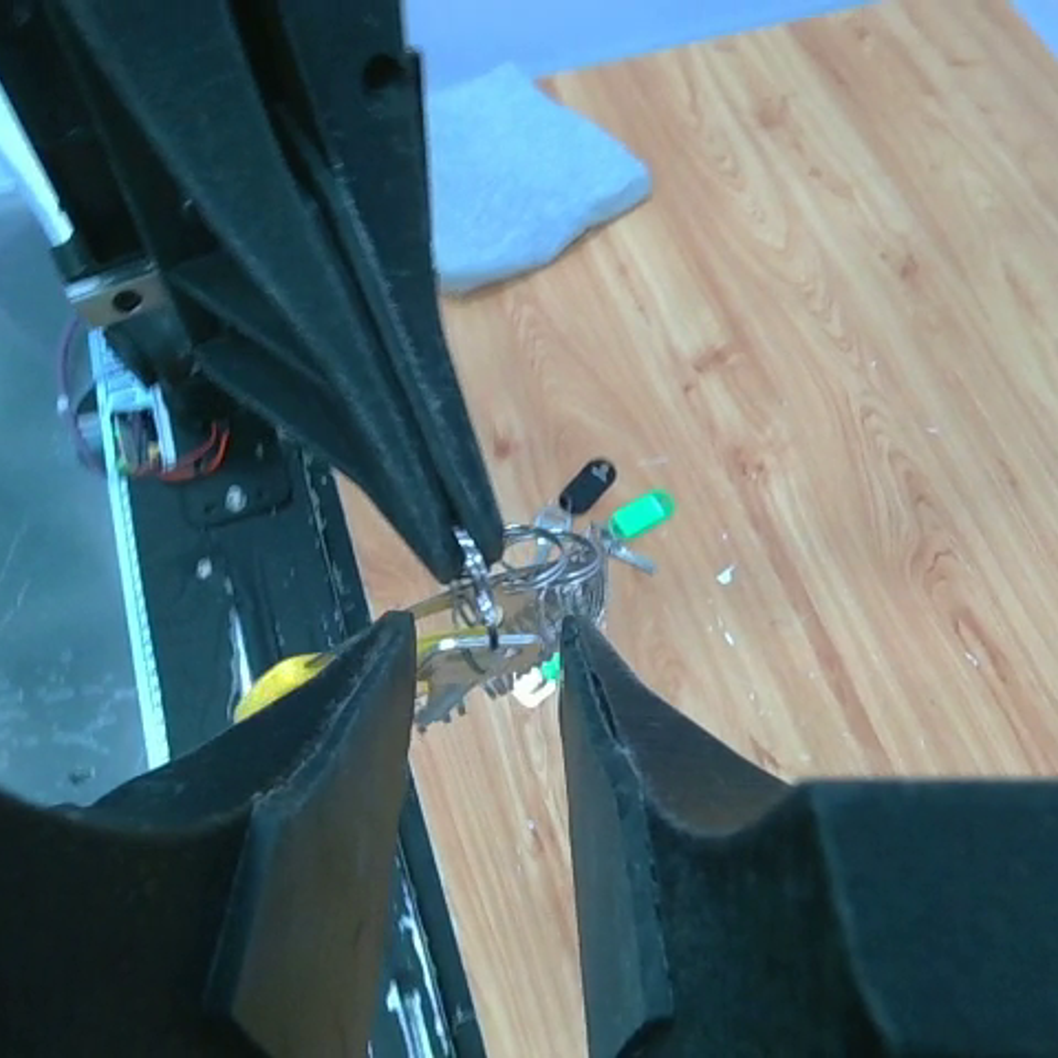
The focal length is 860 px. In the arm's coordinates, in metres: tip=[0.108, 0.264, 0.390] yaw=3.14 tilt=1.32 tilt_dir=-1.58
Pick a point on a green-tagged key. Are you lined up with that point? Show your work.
Green-tagged key: at (653, 508)
Going straight down, the gripper lands at: (505, 850)
Error right in the image ≈ 0.098 m
Error up in the image ≈ 0.214 m
Image right, in the arm's axes = (cos(yaw), sin(yaw)) = (cos(3.14), sin(3.14)) = (-1.000, 0.002)
Image up, in the arm's axes = (-sin(yaw), cos(yaw)) = (-0.002, -1.000)
Move = error right × image right + error up × image up = 0.098 × (-1.000, 0.002) + 0.214 × (-0.002, -1.000) = (-0.098, -0.214) m
Target = tip + move = (0.108, 0.264) + (-0.098, -0.214) = (0.010, 0.050) m
Length of the move = √((-0.098)² + (-0.214)²) = 0.235 m
Lined up (within 0.02 m)? 0.235 ≥ 0.02, so no
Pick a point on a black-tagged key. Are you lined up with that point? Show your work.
Black-tagged key: at (596, 479)
Going straight down, the gripper lands at: (505, 850)
Error right in the image ≈ 0.061 m
Error up in the image ≈ 0.236 m
Image right, in the arm's axes = (cos(yaw), sin(yaw)) = (cos(3.14), sin(3.14)) = (-1.000, 0.002)
Image up, in the arm's axes = (-sin(yaw), cos(yaw)) = (-0.002, -1.000)
Move = error right × image right + error up × image up = 0.061 × (-1.000, 0.002) + 0.236 × (-0.002, -1.000) = (-0.061, -0.236) m
Target = tip + move = (0.108, 0.264) + (-0.061, -0.236) = (0.047, 0.028) m
Length of the move = √((-0.061)² + (-0.236)²) = 0.244 m
Lined up (within 0.02 m)? 0.244 ≥ 0.02, so no
